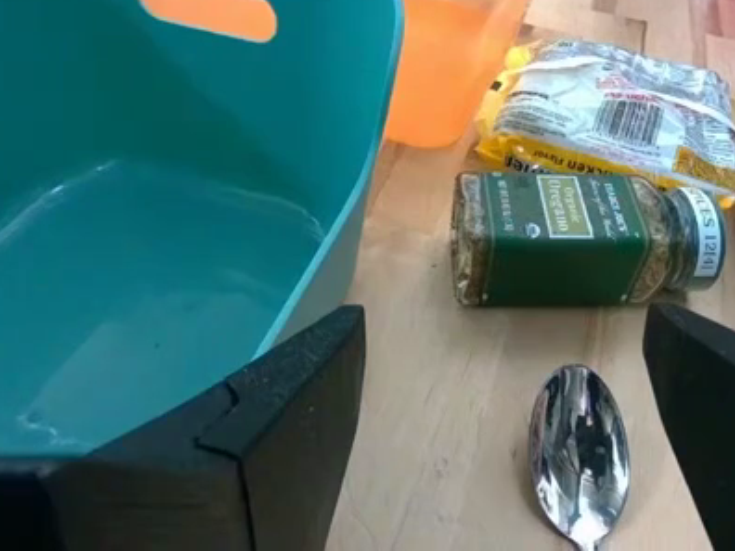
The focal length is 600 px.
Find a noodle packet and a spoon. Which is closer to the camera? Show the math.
Noodle packet: at (626, 106), depth ≈ 29.1 cm
Spoon: at (580, 442), depth ≈ 20.1 cm
Compare the depths: 20.1 < 29.1
Closer: spoon
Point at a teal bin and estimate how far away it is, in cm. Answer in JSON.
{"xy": [80, 199], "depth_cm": 27.2}
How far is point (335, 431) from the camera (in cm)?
8.6
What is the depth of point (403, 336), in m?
0.241
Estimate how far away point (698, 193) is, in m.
0.250
